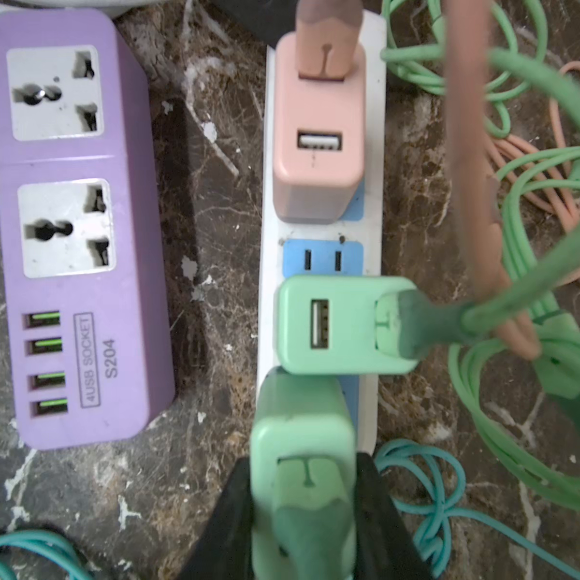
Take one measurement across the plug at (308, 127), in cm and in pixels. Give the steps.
Actual size ≈ 2.5 cm
Edge pixels: (273, 127), (365, 129)
Size in the image = √((365 - 273)² + (129 - 127)²) = 92 px
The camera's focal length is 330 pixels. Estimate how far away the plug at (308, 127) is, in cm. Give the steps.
Depth = focal length · actual size / size in the image = 330 · 2.5 / 92 = 9.0 cm
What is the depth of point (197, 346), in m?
0.158
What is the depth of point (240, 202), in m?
0.161
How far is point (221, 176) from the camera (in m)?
0.160
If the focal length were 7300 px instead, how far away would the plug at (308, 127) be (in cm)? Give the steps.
Depth = focal length · actual size / size in the image = 7300 · 2.5 / 92 = 198.4 cm
